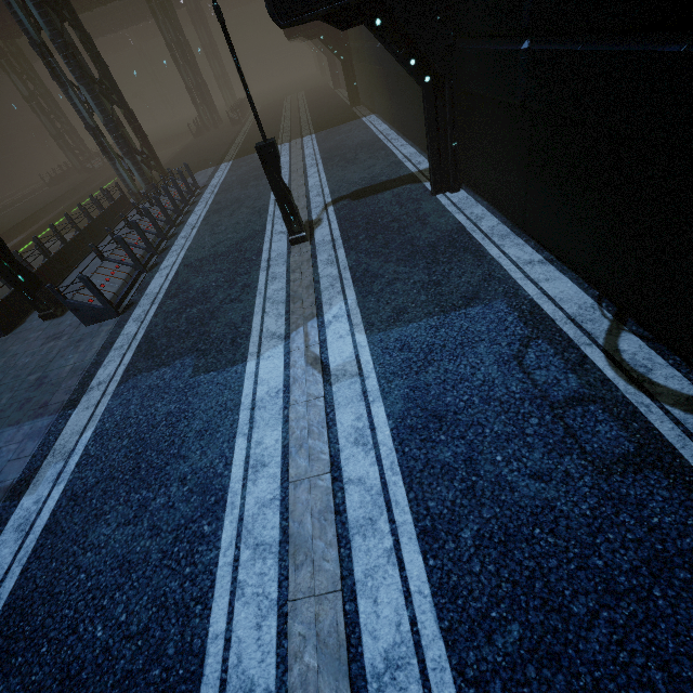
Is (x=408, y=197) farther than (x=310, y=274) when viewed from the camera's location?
Yes

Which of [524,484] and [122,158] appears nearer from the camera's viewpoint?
[524,484]

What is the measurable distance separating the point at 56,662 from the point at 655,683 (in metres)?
5.42

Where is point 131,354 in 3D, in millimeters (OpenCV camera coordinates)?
(-4710, 178, 7594)

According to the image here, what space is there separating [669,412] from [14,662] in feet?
24.9

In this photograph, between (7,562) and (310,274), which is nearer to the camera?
(7,562)

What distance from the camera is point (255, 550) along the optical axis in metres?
3.90

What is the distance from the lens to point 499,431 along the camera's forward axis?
13.7ft

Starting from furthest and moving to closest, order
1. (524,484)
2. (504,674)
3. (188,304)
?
(188,304) → (524,484) → (504,674)

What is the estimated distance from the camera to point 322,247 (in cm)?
905

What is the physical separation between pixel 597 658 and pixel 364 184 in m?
12.0

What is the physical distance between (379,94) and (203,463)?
19.4 m

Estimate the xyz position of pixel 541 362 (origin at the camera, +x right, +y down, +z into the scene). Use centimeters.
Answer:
(267, 21, 474)

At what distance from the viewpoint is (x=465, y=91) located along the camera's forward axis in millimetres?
8031

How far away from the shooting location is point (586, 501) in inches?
135

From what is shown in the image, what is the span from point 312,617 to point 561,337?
466 centimetres

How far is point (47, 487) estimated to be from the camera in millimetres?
5387

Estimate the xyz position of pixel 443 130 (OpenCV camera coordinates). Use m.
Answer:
(2.39, -5.32, 8.54)

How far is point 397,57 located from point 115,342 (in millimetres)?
9045

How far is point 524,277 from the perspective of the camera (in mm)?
6113

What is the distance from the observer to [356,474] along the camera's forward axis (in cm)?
425

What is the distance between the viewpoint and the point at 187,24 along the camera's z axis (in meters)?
53.3

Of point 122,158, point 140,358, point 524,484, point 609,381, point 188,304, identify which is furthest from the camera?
point 122,158
